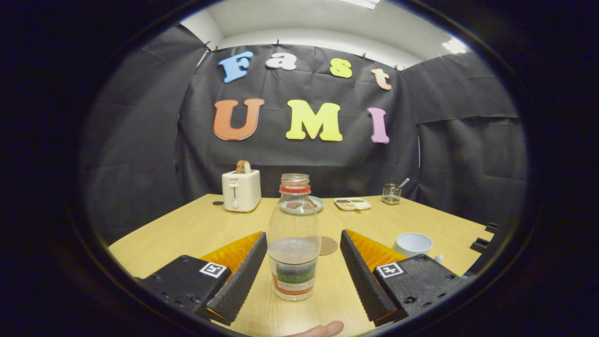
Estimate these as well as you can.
| pixel [295, 76] distance from pixel [246, 84] (inches) | 13.2 |
| pixel [238, 104] distance from viewpoint (inches) | 31.0 |
| pixel [259, 95] depth estimate (inches) | 31.9 |
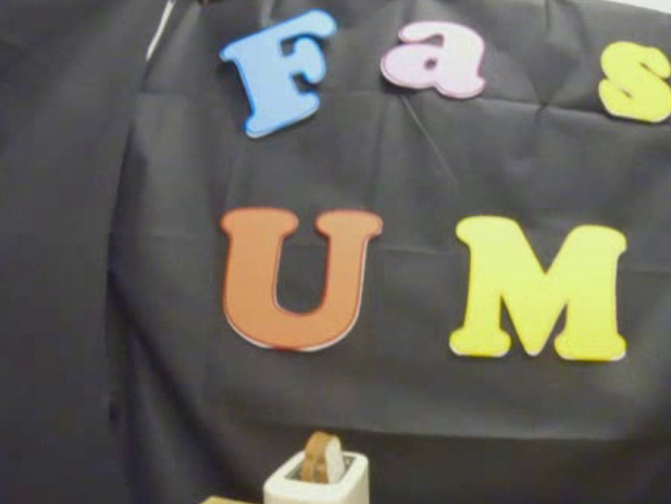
| pixel [388, 428] distance from pixel [307, 32] (inches) | 40.9 |
| pixel [241, 459] distance from viewpoint (inches) | 36.2 |
| pixel [659, 24] depth estimate (inches) | 39.9 |
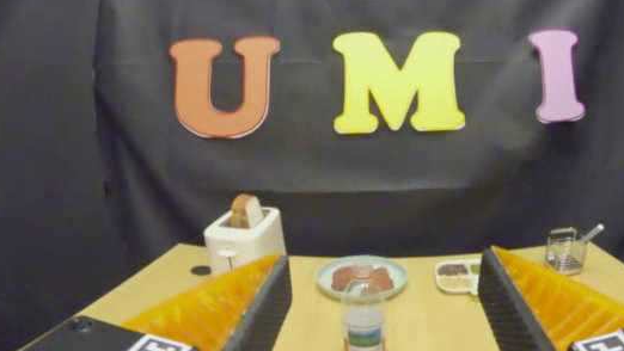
| pixel [389, 180] distance from pixel [430, 48] (inches) | 16.4 |
| pixel [329, 171] distance from viewpoint (inches) | 39.9 |
| pixel [85, 54] depth estimate (inches) | 38.6 |
